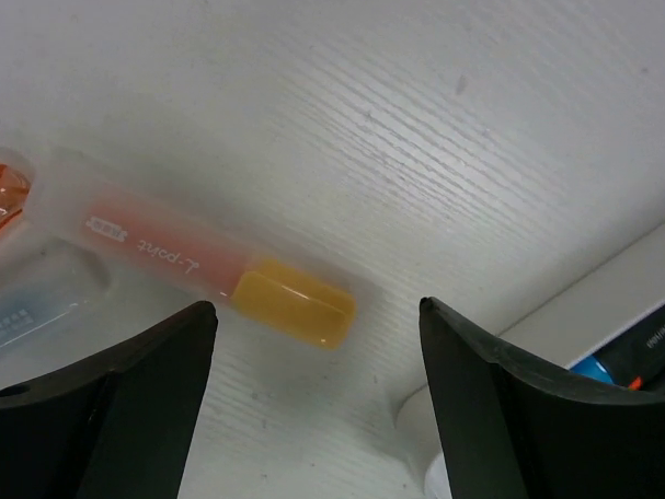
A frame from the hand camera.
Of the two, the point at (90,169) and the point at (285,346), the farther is the point at (285,346).
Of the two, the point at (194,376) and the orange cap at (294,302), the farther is the orange cap at (294,302).
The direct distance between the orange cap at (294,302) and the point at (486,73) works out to 114 mm.
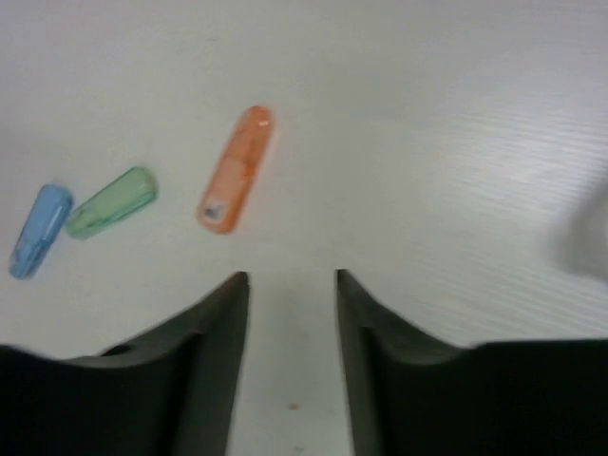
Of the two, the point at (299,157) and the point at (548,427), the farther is the point at (299,157).
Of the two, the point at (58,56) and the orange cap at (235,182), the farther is the point at (58,56).
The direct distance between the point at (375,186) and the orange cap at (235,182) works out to 88 mm.
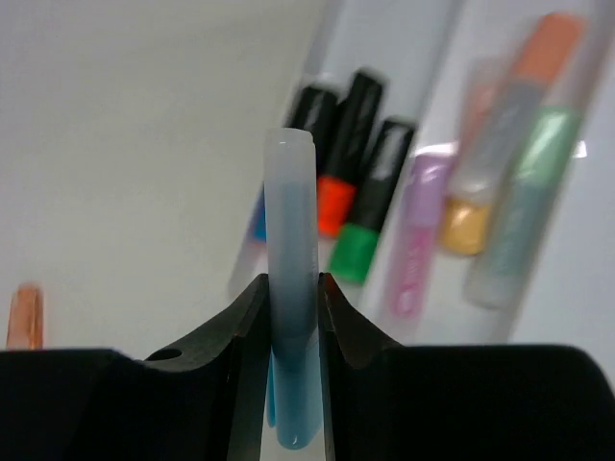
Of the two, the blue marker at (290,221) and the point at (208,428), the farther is the blue marker at (290,221).
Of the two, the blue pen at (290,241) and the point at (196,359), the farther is the blue pen at (290,241).
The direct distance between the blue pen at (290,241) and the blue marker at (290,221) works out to 7 mm.
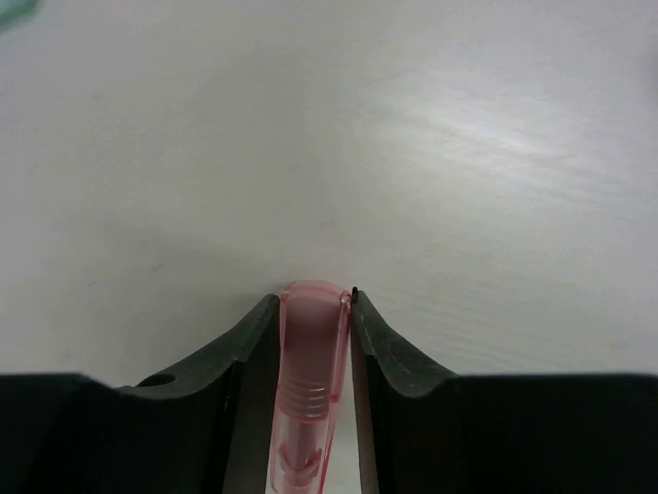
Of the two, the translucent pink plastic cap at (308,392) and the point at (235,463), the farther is the translucent pink plastic cap at (308,392).
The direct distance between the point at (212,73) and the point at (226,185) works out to 44 mm.
